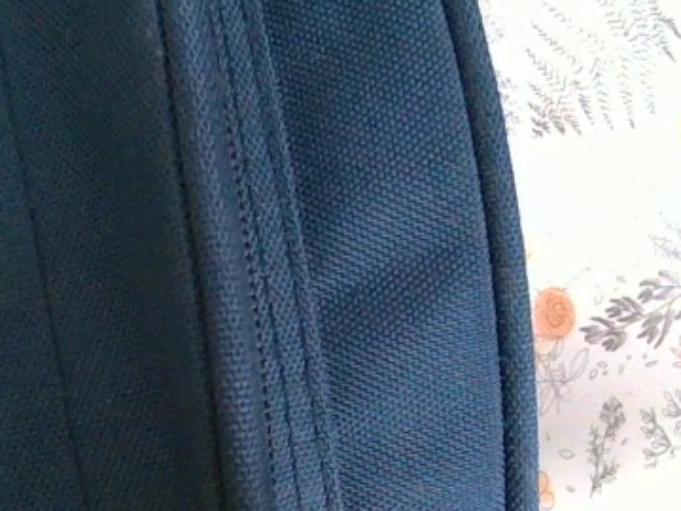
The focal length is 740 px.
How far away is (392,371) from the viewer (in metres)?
0.120

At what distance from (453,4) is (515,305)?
49 mm

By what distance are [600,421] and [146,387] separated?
13.60 inches

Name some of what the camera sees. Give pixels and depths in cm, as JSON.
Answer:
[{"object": "backpack", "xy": [390, 258], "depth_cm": 12.0}]

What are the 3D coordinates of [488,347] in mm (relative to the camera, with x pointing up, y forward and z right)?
(-16, 127, 25)

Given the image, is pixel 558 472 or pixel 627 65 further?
pixel 627 65

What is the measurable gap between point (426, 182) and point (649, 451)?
349mm

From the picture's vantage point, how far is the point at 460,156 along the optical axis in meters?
0.124

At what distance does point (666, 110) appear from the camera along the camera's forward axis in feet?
1.583

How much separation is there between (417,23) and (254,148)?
1.74 inches

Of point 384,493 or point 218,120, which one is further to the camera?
point 384,493

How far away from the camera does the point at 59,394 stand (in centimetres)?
10.9

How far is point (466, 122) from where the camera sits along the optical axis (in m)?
0.124

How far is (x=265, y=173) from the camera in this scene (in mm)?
94

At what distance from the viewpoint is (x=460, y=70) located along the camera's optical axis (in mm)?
125

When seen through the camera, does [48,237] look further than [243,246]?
Yes

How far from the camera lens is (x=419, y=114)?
0.123 metres

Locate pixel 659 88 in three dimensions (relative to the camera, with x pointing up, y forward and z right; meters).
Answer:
(0.099, 0.483, 0.190)
